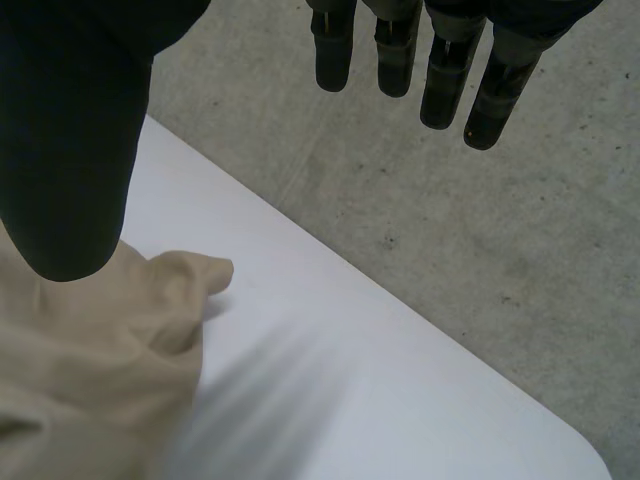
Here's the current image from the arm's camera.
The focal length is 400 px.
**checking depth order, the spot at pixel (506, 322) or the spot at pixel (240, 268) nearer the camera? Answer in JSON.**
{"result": "spot at pixel (240, 268)"}

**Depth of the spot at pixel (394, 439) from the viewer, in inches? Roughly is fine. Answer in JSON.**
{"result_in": 15}

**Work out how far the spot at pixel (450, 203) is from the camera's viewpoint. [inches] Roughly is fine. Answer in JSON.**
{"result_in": 25}

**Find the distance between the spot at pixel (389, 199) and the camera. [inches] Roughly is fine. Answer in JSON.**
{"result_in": 26}

